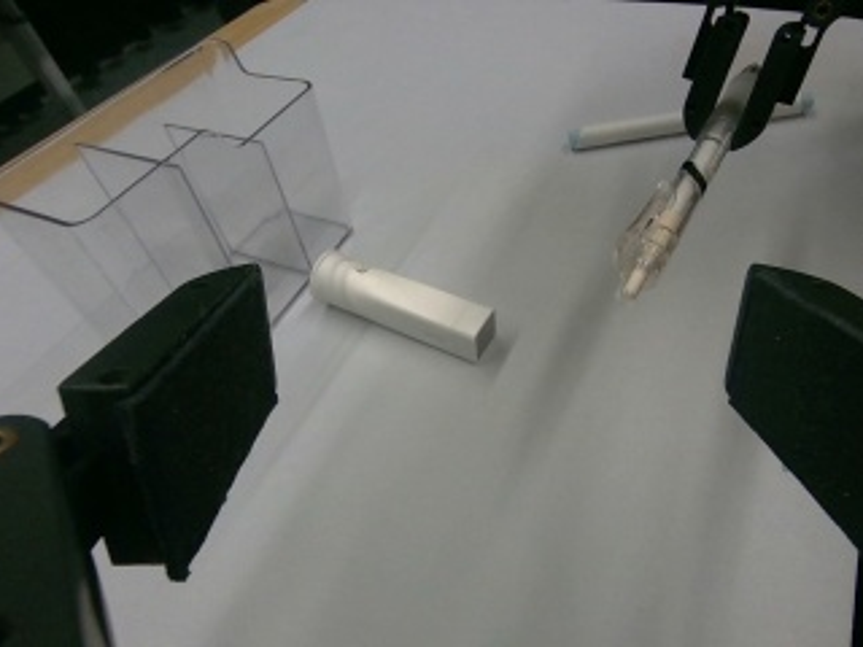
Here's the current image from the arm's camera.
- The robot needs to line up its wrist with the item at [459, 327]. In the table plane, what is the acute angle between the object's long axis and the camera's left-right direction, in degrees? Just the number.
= 29
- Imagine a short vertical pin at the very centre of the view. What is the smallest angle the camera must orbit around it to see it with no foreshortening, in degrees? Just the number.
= 48
